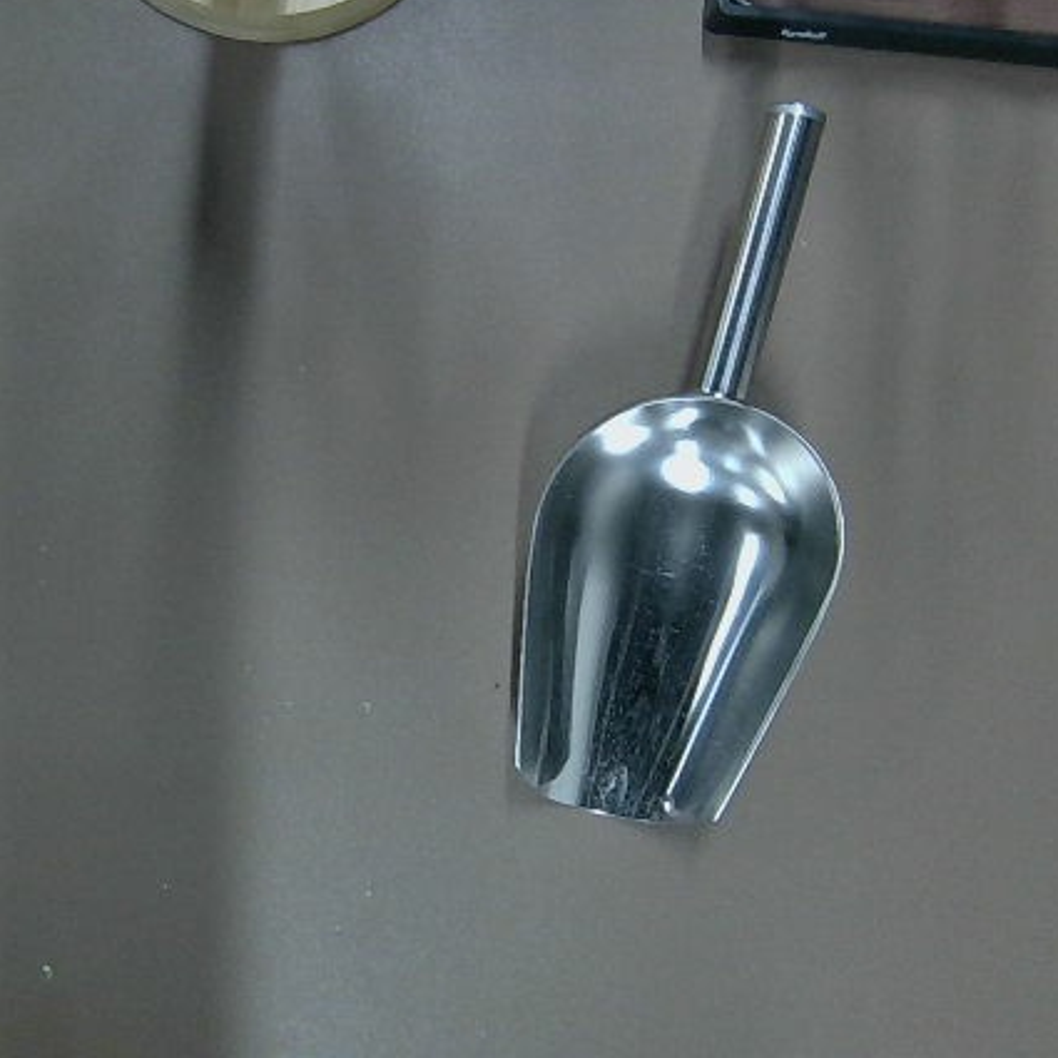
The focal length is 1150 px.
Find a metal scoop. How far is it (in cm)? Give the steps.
Position in the image: (685, 561)
Endpoints: (610, 418), (843, 530)
Size in pixels = sqrt((843 - 610)**2 + (530 - 418)**2) = 259 px
Physical size ~ 8.2 cm
Distance from the camera = focal length * physical size / size in pixels = 1150 * 8.2 / 259 = 36.4 cm
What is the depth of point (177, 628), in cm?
40.2
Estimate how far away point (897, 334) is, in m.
0.41
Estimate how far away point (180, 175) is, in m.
0.41
